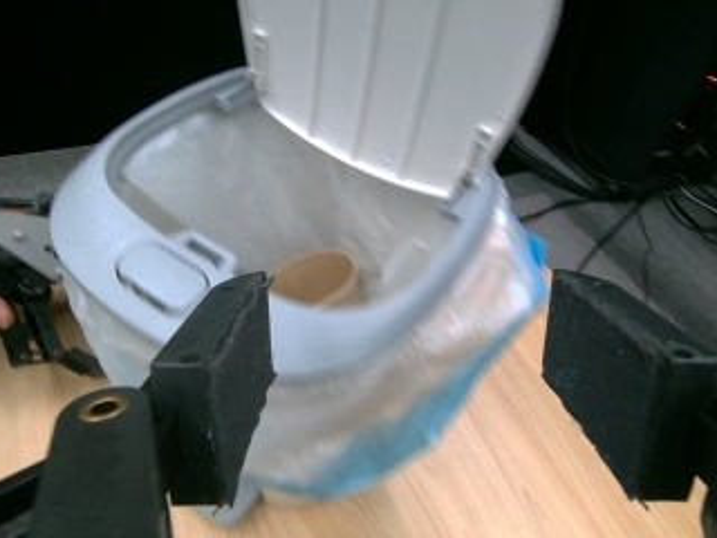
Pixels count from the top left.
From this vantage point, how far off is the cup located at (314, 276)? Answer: ~387 mm
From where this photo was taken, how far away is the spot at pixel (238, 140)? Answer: ~315 mm
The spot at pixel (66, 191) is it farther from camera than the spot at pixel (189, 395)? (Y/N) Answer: Y
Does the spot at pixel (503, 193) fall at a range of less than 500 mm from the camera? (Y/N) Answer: Y
